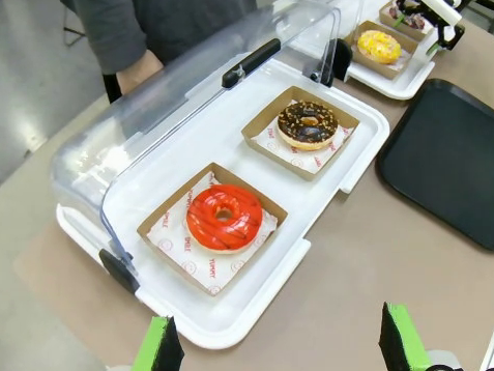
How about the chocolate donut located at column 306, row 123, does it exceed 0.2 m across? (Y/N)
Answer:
N
